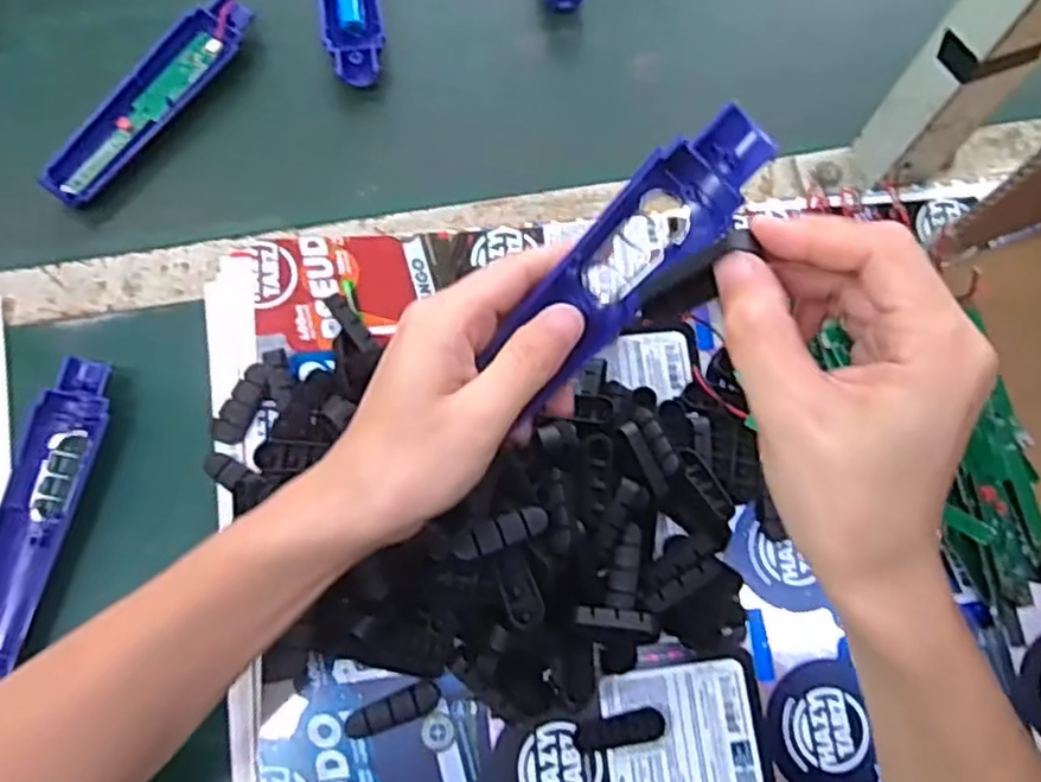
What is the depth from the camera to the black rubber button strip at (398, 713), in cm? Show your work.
Opposite edges: (346, 735), (441, 690)
True size across the line of sight ≈ 5.4 cm
Size in pixels = √((441 − 346)² + (735 − 690)²) = 105 px
Focal length ≈ 790 px
Distance from the camera = focal length × true size ÷ size in pixels = 790 × 5.4 ÷ 105 = 40.6 cm
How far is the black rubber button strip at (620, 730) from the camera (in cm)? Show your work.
Opposite edges: (574, 740), (665, 721)
True size across the line of sight ≈ 4.8 cm
Size in pixels = √((665 − 574)² + (740 − 721)²) = 93 px
Distance from the camera = focal length × true size ÷ size in pixels = 790 × 4.8 ÷ 93 = 40.8 cm
